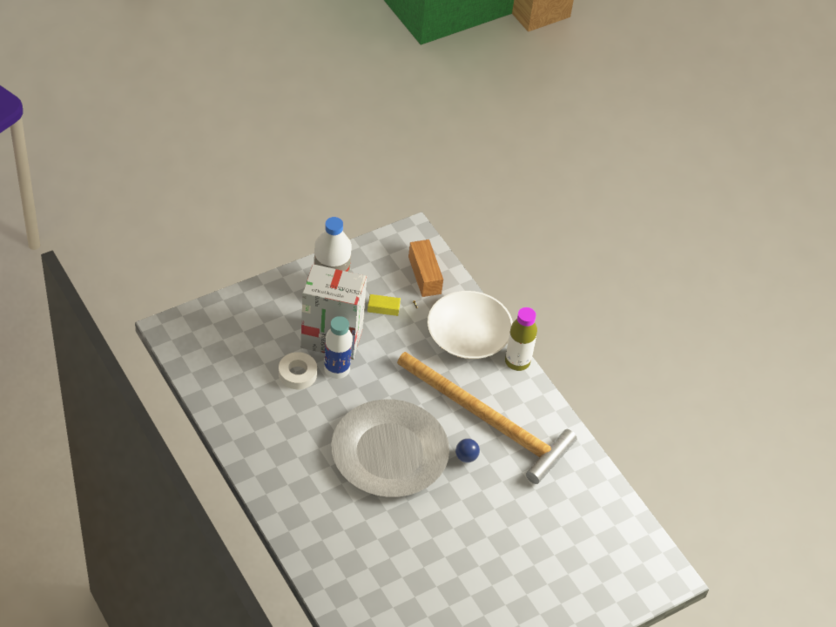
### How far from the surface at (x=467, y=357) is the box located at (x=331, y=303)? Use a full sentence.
The surface at (x=467, y=357) lies at a distance from the box located at (x=331, y=303) of about 0.26 metres.

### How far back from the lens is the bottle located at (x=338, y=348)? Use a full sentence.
Seen from the camera, the bottle located at (x=338, y=348) lies at a depth of 2.81 metres.

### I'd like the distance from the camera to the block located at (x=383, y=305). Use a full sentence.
The camera sees the block located at (x=383, y=305) at a depth of 2.95 metres.

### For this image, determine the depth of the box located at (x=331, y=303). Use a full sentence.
The camera is separated from the box located at (x=331, y=303) by 2.79 metres.

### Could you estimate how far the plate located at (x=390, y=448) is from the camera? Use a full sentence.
The plate located at (x=390, y=448) appears at a camera distance of 2.79 metres.

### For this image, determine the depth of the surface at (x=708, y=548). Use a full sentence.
The photo places the surface at (x=708, y=548) at a depth of 3.68 metres.

